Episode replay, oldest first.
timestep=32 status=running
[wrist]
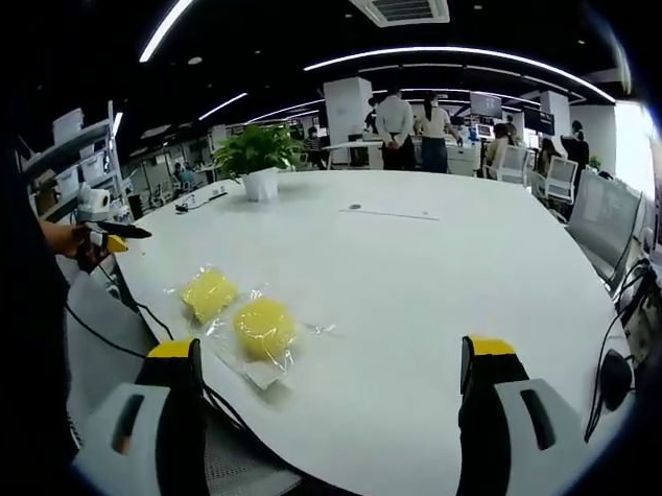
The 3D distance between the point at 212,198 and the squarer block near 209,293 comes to 98.3 cm.
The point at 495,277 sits 30.3 cm from the camera.
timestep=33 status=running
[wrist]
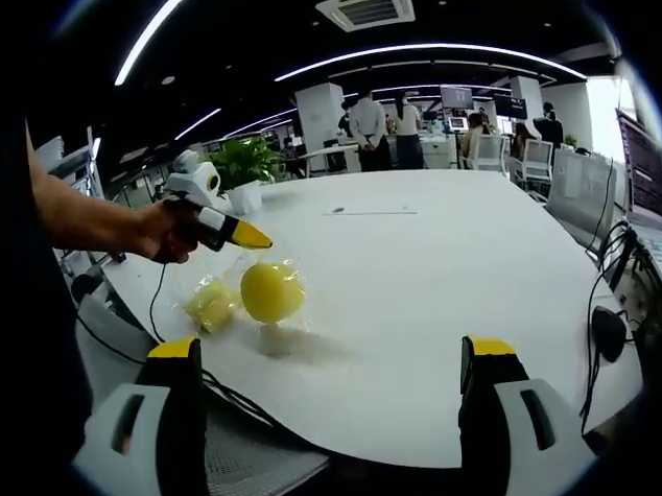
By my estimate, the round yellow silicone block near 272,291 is 25.4 cm from the camera.
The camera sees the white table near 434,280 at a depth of 33.3 cm.
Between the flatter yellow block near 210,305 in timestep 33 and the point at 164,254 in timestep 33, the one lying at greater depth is the flatter yellow block near 210,305 in timestep 33.
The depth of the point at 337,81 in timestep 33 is 487.8 cm.
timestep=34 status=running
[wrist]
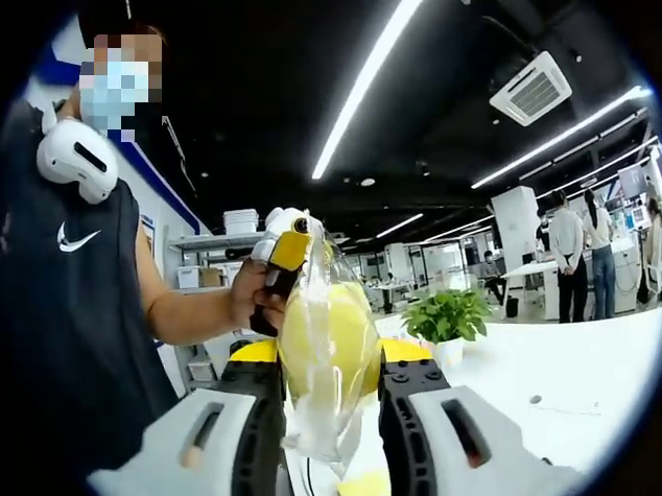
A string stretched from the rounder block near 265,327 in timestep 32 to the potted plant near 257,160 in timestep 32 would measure 72.6 cm.
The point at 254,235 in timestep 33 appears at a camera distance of 26.8 cm.
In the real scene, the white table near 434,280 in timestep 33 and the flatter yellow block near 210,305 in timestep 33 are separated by 38.3 cm, point to point.
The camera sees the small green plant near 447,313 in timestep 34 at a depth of 68.2 cm.
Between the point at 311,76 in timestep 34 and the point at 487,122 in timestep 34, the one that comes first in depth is the point at 311,76 in timestep 34.
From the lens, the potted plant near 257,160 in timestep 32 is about 78.1 cm away.
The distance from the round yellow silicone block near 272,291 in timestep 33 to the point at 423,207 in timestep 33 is 51.6 cm.
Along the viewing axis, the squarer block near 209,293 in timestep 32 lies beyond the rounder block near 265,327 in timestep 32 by 7.6 cm.
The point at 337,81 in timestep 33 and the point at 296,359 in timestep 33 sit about 666.0 cm from each other.
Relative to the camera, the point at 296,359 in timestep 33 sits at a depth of 25.9 cm.
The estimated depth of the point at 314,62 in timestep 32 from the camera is 326.0 cm.
